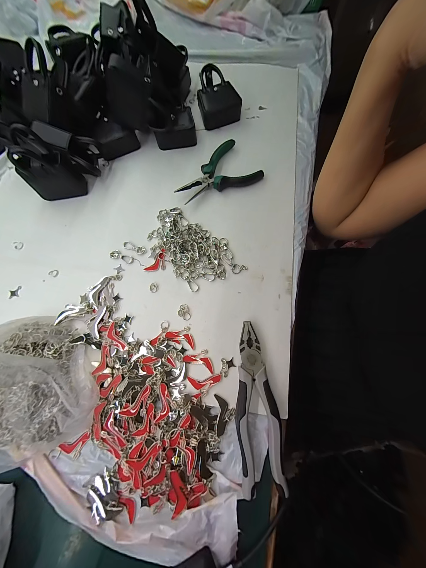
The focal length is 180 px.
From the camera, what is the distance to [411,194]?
20.2cm

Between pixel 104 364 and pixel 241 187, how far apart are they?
364 millimetres

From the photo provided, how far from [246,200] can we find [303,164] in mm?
136

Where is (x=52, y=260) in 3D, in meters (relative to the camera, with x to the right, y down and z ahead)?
(-0.273, -0.040, 0.313)

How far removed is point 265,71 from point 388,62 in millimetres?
418

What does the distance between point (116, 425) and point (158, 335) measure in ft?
0.403

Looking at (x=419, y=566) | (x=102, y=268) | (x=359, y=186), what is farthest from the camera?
(x=419, y=566)

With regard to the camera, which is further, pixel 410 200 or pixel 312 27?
pixel 312 27

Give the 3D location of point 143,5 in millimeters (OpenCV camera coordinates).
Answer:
(-104, -419, 277)

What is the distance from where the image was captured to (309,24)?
44.4 centimetres

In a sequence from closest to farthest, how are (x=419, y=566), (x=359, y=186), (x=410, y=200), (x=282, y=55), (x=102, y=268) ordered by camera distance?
(x=410, y=200), (x=359, y=186), (x=102, y=268), (x=282, y=55), (x=419, y=566)

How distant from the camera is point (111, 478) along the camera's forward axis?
23.1 centimetres

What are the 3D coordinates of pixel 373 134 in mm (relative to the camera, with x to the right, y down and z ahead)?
(185, -172, 211)

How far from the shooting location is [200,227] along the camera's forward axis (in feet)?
1.044

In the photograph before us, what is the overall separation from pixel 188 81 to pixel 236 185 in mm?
272

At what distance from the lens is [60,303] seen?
0.290 meters

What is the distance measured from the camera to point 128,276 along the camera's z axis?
301 millimetres

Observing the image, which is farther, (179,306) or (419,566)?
(419,566)

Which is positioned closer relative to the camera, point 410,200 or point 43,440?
point 410,200

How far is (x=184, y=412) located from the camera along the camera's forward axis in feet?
0.801

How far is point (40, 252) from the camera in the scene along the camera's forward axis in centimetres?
31.6

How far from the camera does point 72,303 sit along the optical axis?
11.39 inches

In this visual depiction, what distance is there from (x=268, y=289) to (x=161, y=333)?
178 mm
